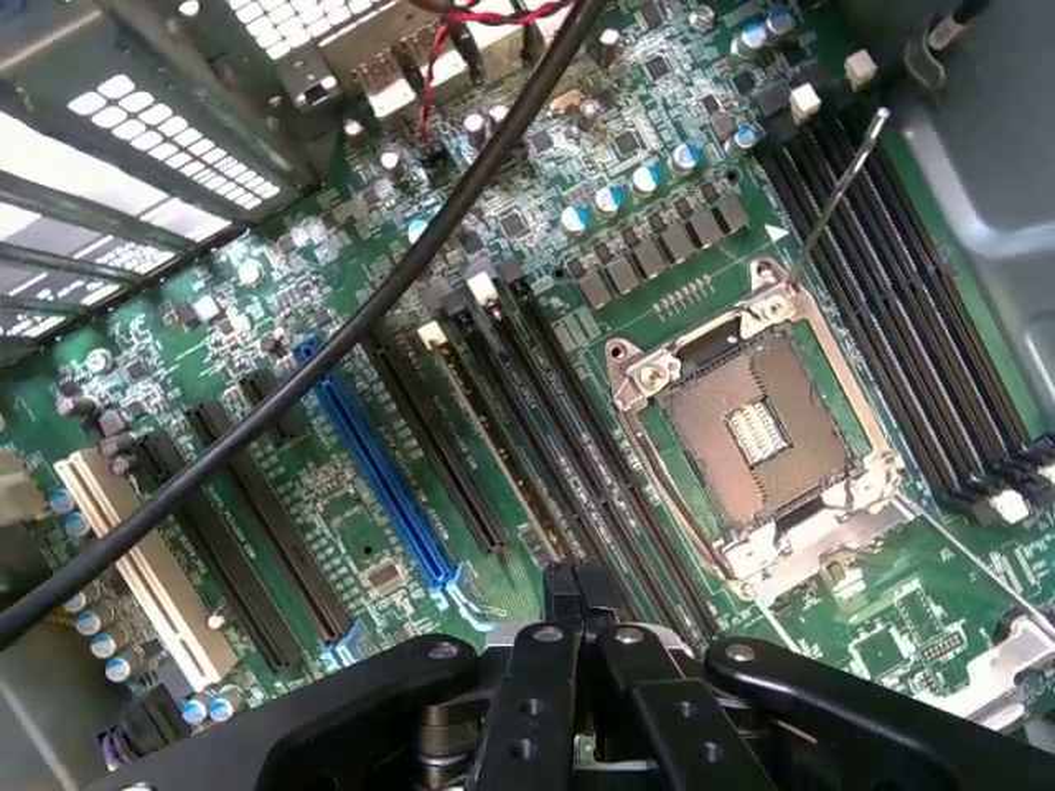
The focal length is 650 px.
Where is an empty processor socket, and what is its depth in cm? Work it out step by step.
Location: (750, 421)
Opposite edges: (698, 325), (824, 559)
Size in pixels = sqrt((824 - 698)^2 + (559 - 325)^2) = 266 px
Real size ≈ 8.7 cm
Depth = focal length * real size / size in pixels = 650 * 8.7 / 266 = 21.3 cm
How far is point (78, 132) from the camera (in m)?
0.12
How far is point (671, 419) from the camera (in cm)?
21.8
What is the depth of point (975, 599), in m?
0.23
